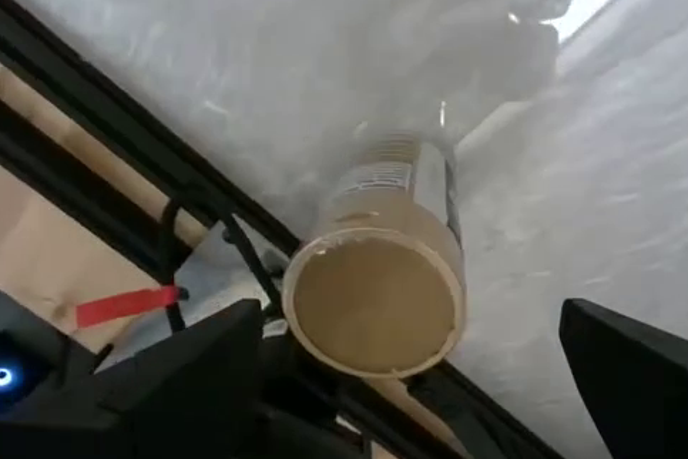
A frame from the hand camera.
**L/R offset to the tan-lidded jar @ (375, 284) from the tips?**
0.9 cm to the left

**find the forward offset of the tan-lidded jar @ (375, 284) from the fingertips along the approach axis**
3.4 cm

